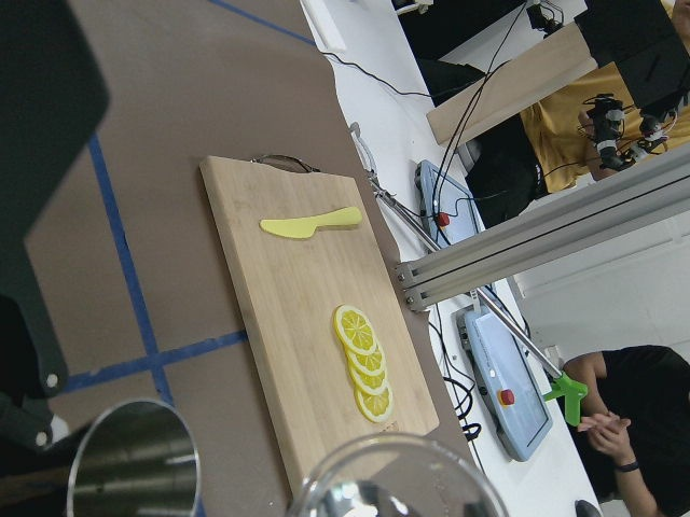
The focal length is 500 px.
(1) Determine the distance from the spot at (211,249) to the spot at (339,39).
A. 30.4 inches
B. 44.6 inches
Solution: A
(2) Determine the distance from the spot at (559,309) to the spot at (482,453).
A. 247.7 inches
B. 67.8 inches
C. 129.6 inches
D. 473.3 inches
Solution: B
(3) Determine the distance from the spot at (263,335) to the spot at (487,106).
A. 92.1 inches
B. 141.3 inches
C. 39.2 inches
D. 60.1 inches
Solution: C
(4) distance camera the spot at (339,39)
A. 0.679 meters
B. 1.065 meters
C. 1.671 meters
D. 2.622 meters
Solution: B
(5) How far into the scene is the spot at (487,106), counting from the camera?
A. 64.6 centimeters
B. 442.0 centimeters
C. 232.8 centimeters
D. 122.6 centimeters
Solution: D
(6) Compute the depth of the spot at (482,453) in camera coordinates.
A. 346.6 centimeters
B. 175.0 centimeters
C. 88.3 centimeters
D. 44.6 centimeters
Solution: C
